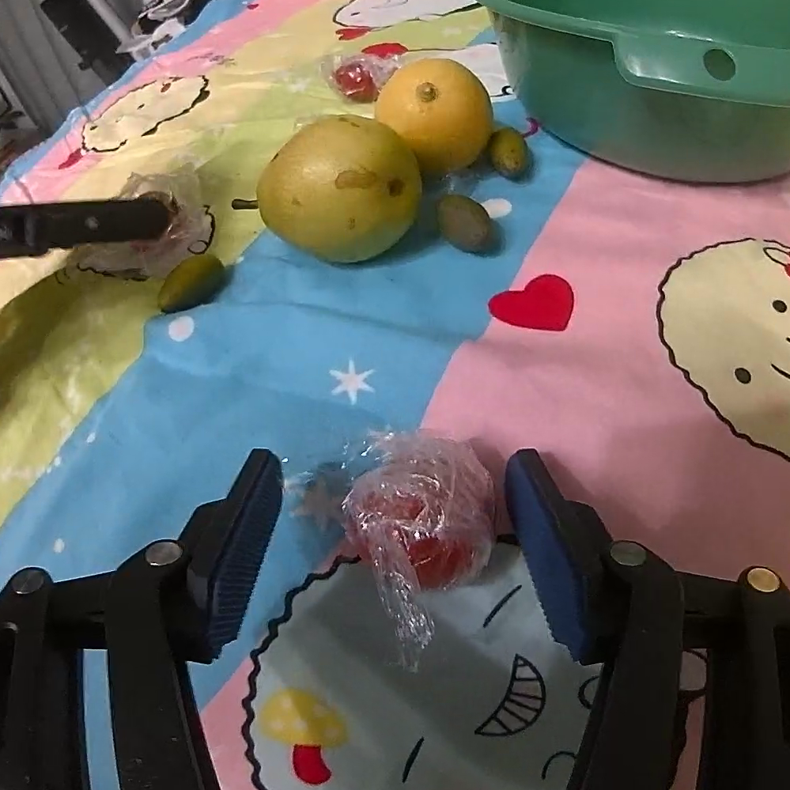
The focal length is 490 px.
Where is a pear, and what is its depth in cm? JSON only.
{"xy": [339, 195], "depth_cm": 15.8}
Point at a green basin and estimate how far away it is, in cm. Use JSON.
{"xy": [671, 131], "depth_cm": 15.4}
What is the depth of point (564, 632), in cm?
6.8
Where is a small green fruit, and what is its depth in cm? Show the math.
Pixel: (463, 219)
Edge pixels: (437, 223), (493, 223)
Size in the image = 493 − 437 = 56 px
Real size ≈ 2.1 cm
Distance = focal length × real size ÷ size in the image = 490 × 2.1 ÷ 56 = 18.4 cm
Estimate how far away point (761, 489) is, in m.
0.10
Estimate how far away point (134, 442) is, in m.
0.16
